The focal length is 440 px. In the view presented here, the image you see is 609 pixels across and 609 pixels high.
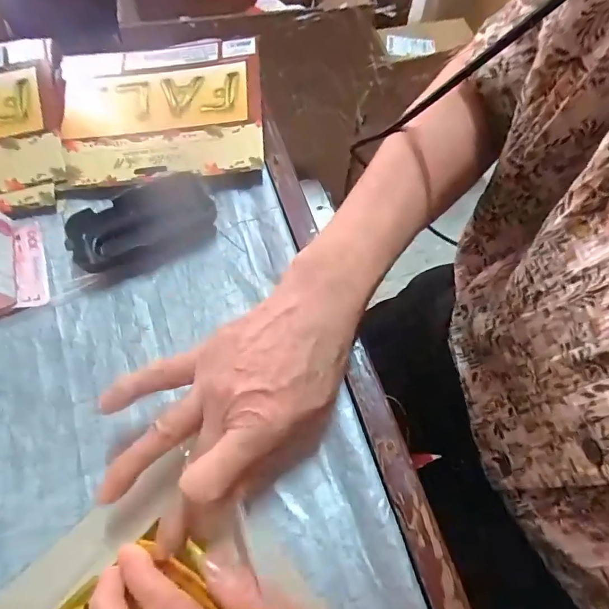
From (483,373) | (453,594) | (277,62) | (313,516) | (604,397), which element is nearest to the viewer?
(604,397)

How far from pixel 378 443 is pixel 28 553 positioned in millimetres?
223

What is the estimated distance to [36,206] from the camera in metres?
0.361

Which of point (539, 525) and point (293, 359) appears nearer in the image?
point (293, 359)

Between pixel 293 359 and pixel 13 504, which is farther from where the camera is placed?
pixel 13 504

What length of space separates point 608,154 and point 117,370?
0.322m

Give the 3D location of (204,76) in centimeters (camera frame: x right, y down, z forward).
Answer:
(-9.4, -21.3, 40.8)

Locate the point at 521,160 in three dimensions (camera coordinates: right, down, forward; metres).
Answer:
(0.140, -0.093, 0.282)

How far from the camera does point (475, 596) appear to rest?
1.907ft

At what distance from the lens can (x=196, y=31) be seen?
763mm

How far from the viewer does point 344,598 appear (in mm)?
253

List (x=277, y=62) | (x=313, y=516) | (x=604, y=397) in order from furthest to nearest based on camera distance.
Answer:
(x=277, y=62) > (x=313, y=516) > (x=604, y=397)

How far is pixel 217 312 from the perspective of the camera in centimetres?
33.2

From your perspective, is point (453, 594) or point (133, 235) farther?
point (133, 235)

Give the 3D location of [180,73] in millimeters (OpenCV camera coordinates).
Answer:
(-116, -216, 408)

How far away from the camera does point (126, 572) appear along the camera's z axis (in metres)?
0.251

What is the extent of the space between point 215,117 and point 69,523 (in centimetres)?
32.9

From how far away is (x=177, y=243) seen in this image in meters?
0.355

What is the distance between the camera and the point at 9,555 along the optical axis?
0.862ft

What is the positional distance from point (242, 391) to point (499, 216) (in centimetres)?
23.5

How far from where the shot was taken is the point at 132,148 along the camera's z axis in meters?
0.377

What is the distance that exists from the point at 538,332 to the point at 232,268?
8.61 inches

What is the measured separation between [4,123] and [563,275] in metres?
0.451
